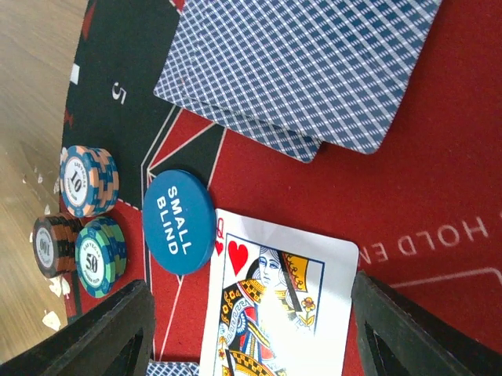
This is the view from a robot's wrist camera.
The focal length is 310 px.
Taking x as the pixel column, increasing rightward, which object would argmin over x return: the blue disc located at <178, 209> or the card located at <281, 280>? The blue disc.
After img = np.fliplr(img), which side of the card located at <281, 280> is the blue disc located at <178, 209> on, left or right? Right.
